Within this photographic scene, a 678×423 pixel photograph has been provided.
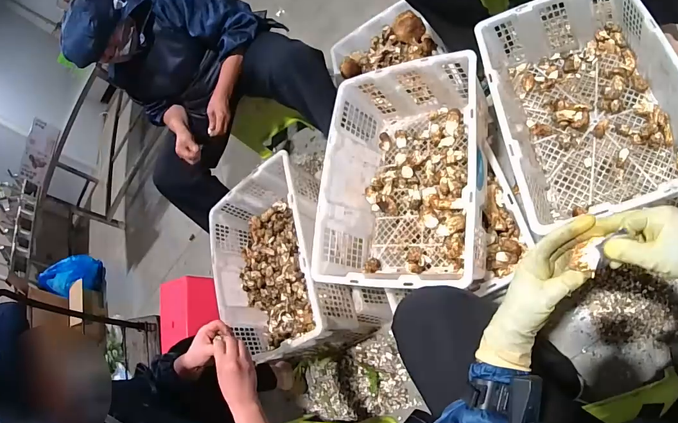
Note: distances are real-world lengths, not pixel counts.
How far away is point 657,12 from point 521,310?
779 mm

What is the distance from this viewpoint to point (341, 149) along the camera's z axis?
0.91m

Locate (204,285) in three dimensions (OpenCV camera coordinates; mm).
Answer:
(-452, 237, 1221)

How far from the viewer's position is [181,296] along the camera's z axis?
132.9cm

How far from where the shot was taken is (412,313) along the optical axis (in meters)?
0.54

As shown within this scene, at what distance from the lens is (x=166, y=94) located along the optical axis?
115.2cm

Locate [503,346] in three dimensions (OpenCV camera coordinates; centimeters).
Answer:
(17.4, 15.4, 39.1)

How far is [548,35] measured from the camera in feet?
2.37

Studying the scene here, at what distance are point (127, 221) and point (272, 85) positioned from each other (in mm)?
2650

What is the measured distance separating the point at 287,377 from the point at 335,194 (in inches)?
25.55

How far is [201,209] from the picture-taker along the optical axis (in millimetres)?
1315

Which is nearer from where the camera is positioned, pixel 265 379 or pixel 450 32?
pixel 450 32

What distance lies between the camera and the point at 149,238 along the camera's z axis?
2568 millimetres

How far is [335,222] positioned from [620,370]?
72.9 cm

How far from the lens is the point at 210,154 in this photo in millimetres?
1353

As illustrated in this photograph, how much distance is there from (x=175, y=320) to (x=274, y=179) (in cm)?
69.2

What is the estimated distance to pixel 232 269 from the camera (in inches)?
44.85

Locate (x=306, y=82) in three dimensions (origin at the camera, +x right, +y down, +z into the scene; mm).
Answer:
(-98, -333, 1002)

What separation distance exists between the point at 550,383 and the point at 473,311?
6.12 inches
